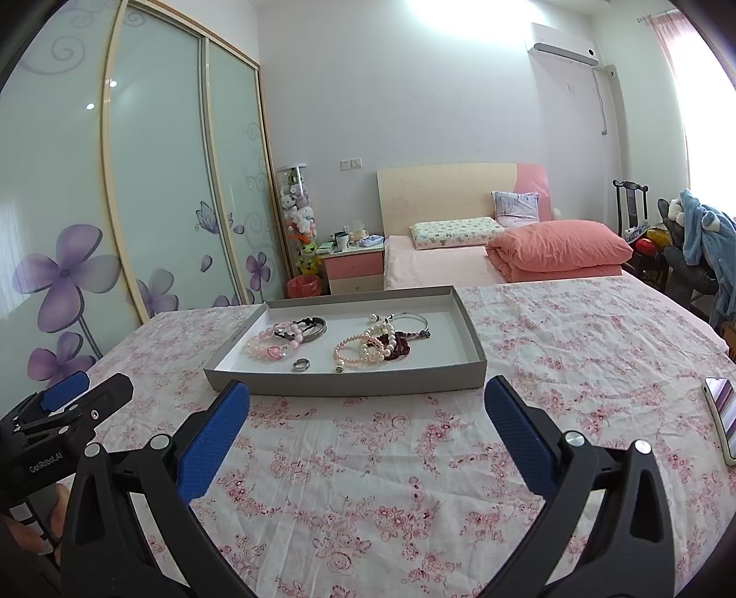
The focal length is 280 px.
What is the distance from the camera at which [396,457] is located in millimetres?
211

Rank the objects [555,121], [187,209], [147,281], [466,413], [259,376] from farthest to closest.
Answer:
[555,121] → [187,209] → [147,281] → [259,376] → [466,413]

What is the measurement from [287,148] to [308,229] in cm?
75.8

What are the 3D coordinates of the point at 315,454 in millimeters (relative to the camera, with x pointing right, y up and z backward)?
(-46, -138, -222)

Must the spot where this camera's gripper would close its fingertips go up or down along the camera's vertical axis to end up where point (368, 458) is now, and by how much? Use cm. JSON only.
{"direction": "down", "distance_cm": 9.9}

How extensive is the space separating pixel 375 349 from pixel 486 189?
7.123ft

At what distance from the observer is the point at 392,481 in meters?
0.19

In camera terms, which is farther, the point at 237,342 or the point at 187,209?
the point at 187,209

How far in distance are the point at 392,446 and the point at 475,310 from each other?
276 mm

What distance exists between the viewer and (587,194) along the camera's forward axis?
2.01 meters

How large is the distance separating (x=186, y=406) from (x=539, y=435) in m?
0.37

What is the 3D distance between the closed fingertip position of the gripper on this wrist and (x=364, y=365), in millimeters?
212

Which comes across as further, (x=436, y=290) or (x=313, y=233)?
(x=313, y=233)

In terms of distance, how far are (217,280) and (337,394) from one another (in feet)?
4.82

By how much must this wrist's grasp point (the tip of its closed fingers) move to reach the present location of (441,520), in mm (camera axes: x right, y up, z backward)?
(51, -119, -20)

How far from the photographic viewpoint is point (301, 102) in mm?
1943

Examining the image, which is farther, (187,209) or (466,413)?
(187,209)

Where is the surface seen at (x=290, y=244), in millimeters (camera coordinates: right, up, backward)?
(-698, 488, -2463)

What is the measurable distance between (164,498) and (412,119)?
2.47 meters

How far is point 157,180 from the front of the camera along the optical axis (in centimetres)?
96.8

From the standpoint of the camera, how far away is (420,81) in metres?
1.81

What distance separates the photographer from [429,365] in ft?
1.04

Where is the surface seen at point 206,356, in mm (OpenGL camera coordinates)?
(-259, -93, -398)

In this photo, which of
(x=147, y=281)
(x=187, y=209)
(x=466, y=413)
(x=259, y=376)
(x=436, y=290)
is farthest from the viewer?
(x=187, y=209)

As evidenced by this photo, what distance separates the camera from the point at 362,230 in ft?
7.28

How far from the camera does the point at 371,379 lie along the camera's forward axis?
27.2cm

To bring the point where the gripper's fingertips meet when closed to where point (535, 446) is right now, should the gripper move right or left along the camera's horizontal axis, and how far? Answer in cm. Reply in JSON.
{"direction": "right", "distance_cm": 4.8}
